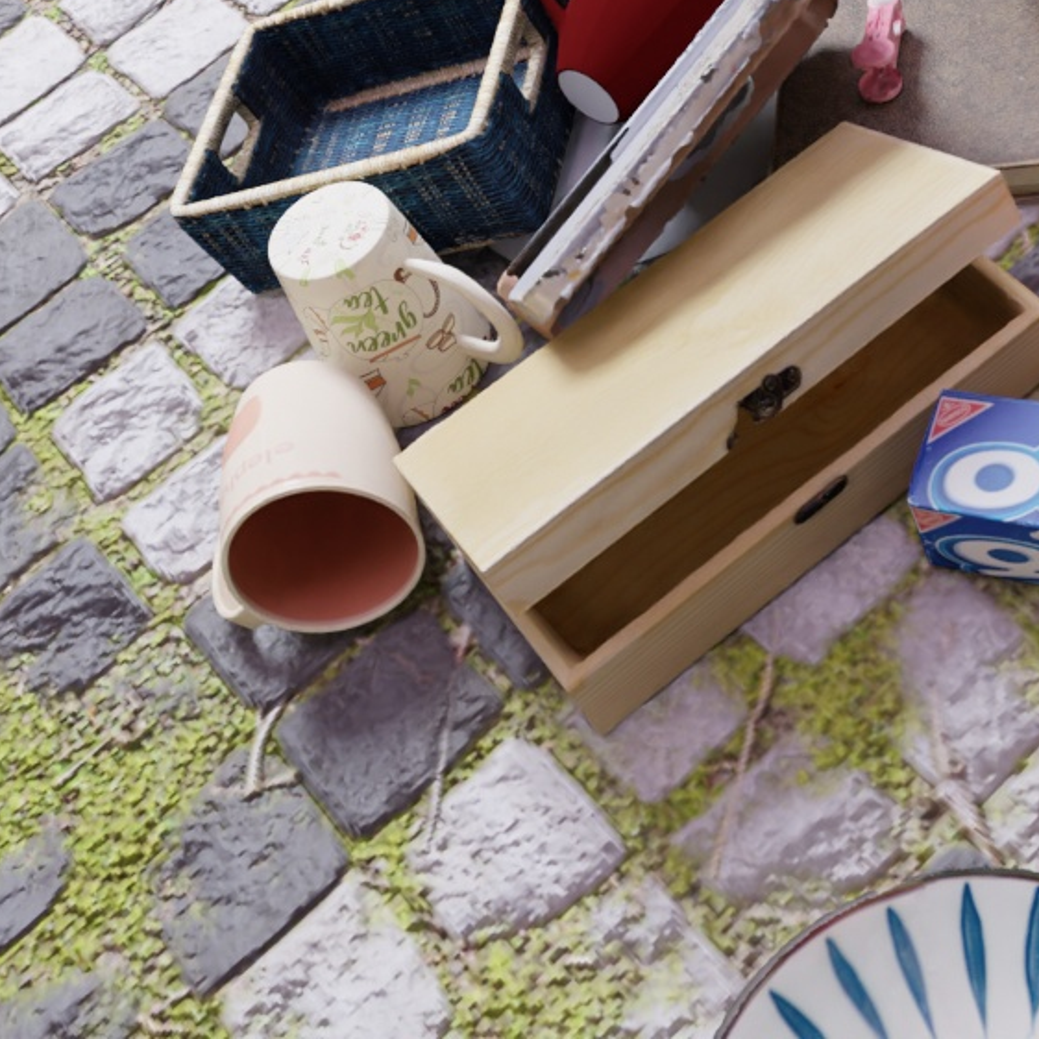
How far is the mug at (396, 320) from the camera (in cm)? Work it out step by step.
Endpoints: (283, 212), (474, 391)
True size ≈ 12.0 cm
Apparent size = √((474 − 283)² + (391 − 212)²) = 262 px
Focal length ≈ 1700 px
Depth = focal length × true size / apparent size = 1700 × 12.0 / 262 = 77.9 cm
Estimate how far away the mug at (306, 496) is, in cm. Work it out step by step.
Endpoints: (318, 360), (318, 633)
True size ≈ 12.0 cm
Apparent size = 633 − 360 = 273 px
Depth = focal length × true size / apparent size = 1700 × 12.0 / 273 = 74.7 cm
